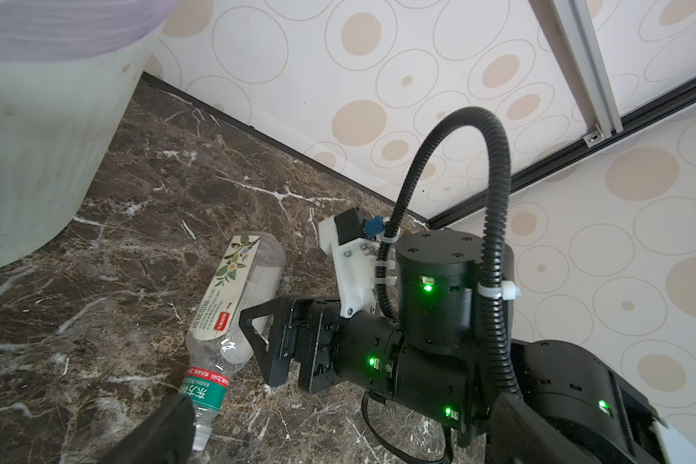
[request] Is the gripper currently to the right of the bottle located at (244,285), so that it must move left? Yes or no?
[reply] yes
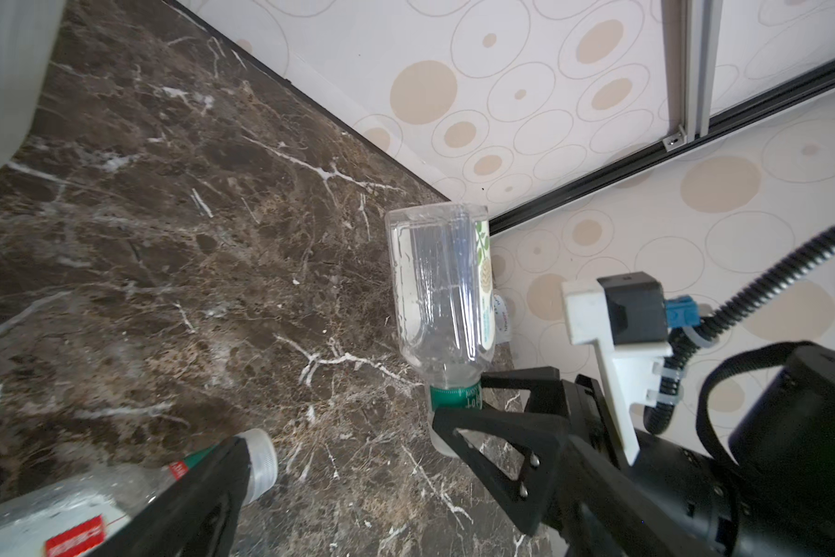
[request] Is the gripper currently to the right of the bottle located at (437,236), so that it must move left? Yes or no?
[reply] no
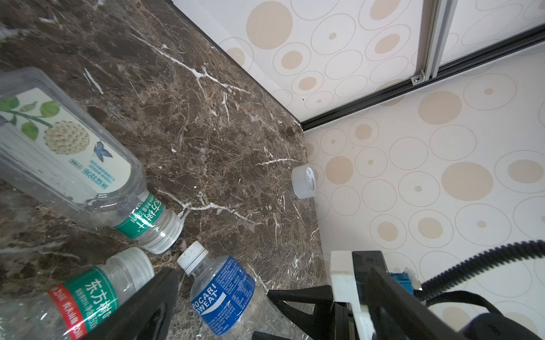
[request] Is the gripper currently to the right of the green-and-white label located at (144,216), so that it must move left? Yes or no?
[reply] yes
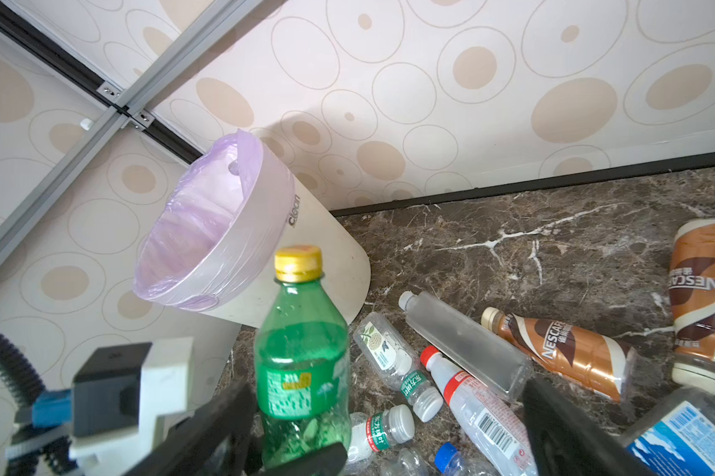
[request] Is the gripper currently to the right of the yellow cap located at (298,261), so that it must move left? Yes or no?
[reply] yes
